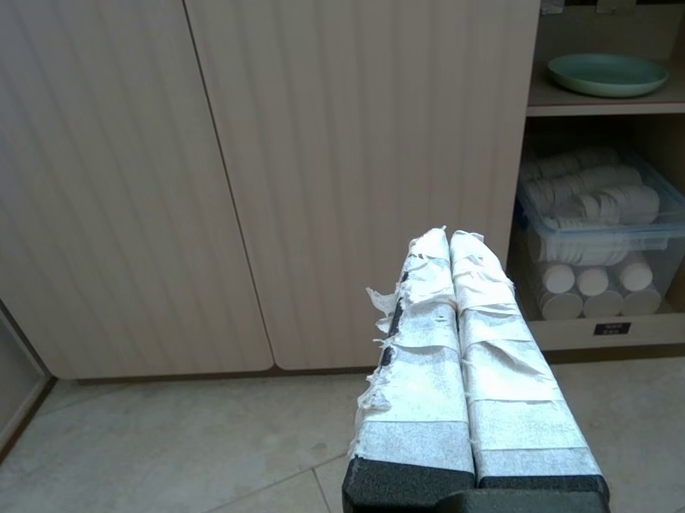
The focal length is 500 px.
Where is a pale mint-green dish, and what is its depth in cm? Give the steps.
Pixel: (599, 66)
Edges: (551, 75), (667, 75)
Span in pixels = 667 - 551 = 116 px
Real span ≈ 20.2 cm
Depth = focal length × real span / span in pixels = 500 × 20.2 / 116 = 87.1 cm
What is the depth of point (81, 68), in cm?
60.2
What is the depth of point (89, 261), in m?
0.781
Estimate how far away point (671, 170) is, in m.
1.020
